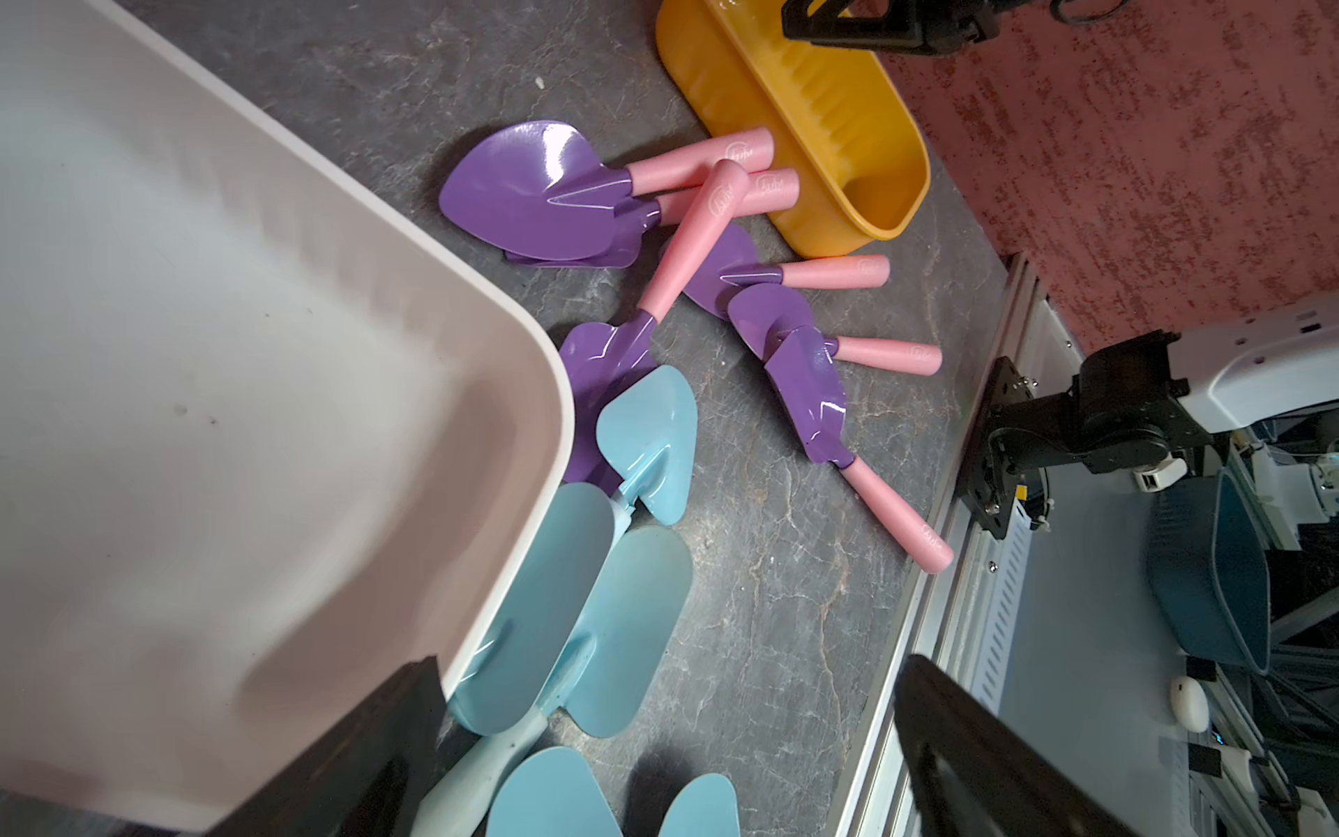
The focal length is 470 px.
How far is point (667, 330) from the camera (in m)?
0.305
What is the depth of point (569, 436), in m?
0.185
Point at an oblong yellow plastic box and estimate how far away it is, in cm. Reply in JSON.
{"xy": [820, 94], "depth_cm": 42.9}
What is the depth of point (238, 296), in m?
0.191
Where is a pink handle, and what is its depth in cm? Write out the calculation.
Pixel: (895, 513)
Edges: (850, 465), (945, 568)
Size in pixels = sqrt((945 - 850)^2 + (568 - 465)^2) = 140 px
Real size ≈ 10.3 cm
Distance from the camera = focal length * real size / size in pixels = 470 * 10.3 / 140 = 34.6 cm
